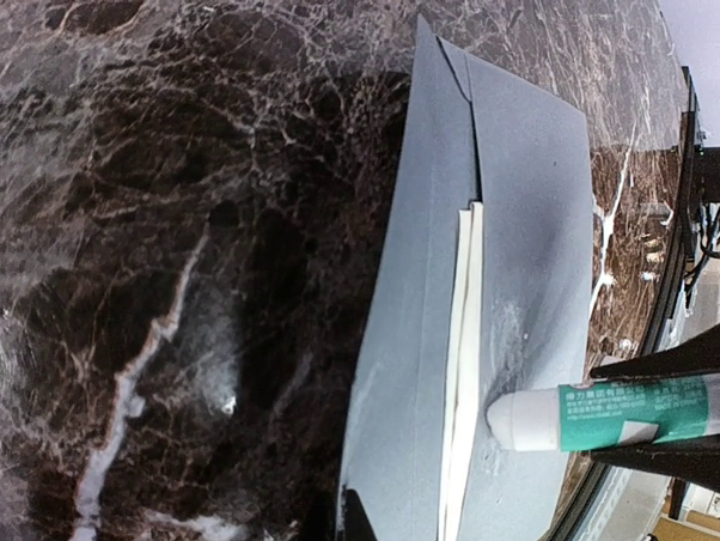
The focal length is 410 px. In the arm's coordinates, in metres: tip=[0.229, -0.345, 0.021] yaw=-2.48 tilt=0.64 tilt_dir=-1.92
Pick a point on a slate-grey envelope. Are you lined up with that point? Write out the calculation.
Slate-grey envelope: at (529, 204)
Going straight down, the gripper lands at: (322, 494)
Gap right in the picture ≈ 0.085 m
Gap up in the picture ≈ 0.078 m
Picture right, in the arm's axes = (cos(yaw), sin(yaw)) = (cos(-2.48), sin(-2.48)) = (-0.789, -0.614)
Picture up, in the arm's axes = (-sin(yaw), cos(yaw)) = (0.614, -0.789)
Move = gap right × picture right + gap up × picture up = 0.085 × (-0.789, -0.614) + 0.078 × (0.614, -0.789) = (-0.019, -0.114) m
Target = tip + move = (0.229, -0.345) + (-0.019, -0.114) = (0.210, -0.459) m
Distance to move = √((-0.019)² + (-0.114)²) = 0.116 m
Lined up (within 0.02 m)? 0.116 ≥ 0.02, so no
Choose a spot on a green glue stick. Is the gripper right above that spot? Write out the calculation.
Green glue stick: at (606, 413)
Going straight down, the gripper lands at: (322, 494)
Gap right in the picture ≈ 0.077 m
Gap up in the picture ≈ 0.013 m
Picture right, in the arm's axes = (cos(yaw), sin(yaw)) = (cos(-2.48), sin(-2.48)) = (-0.789, -0.614)
Picture up, in the arm's axes = (-sin(yaw), cos(yaw)) = (0.614, -0.789)
Move = gap right × picture right + gap up × picture up = 0.077 × (-0.789, -0.614) + 0.013 × (0.614, -0.789) = (-0.053, -0.058) m
Target = tip + move = (0.229, -0.345) + (-0.053, -0.058) = (0.176, -0.403) m
Distance to move = √((-0.053)² + (-0.058)²) = 0.079 m
Lined up (within 0.02 m)? 0.079 ≥ 0.02, so no
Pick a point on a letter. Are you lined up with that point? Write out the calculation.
Letter: at (535, 263)
Going straight down, the gripper lands at: (322, 494)
Gap right in the picture ≈ 0.089 m
Gap up in the picture ≈ 0.057 m
Picture right, in the arm's axes = (cos(yaw), sin(yaw)) = (cos(-2.48), sin(-2.48)) = (-0.789, -0.614)
Picture up, in the arm's axes = (-sin(yaw), cos(yaw)) = (0.614, -0.789)
Move = gap right × picture right + gap up × picture up = 0.089 × (-0.789, -0.614) + 0.057 × (0.614, -0.789) = (-0.035, -0.100) m
Target = tip + move = (0.229, -0.345) + (-0.035, -0.100) = (0.194, -0.445) m
Distance to move = √((-0.035)² + (-0.100)²) = 0.106 m
Lined up (within 0.02 m)? 0.106 ≥ 0.02, so no
